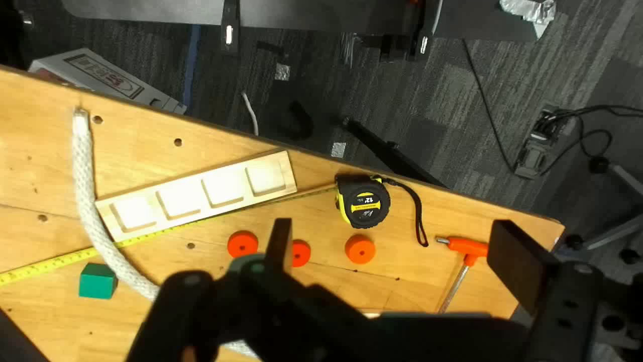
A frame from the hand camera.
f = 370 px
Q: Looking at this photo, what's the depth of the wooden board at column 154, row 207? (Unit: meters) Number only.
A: 0.417
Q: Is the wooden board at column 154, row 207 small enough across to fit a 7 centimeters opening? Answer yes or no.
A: yes
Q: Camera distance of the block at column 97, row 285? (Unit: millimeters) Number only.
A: 427
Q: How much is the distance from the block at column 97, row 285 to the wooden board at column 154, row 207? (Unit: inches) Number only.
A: 4.6
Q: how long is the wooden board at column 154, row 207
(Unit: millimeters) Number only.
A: 217
